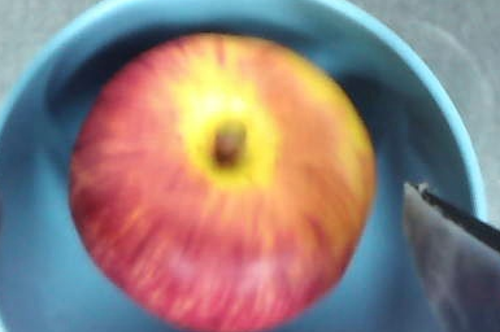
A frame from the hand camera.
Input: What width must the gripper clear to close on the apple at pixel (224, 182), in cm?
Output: 7.0 cm
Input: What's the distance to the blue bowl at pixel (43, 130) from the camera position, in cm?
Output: 15.9 cm
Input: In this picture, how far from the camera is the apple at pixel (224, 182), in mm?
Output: 131 mm
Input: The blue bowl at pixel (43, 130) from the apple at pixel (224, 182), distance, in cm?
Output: 5.7 cm
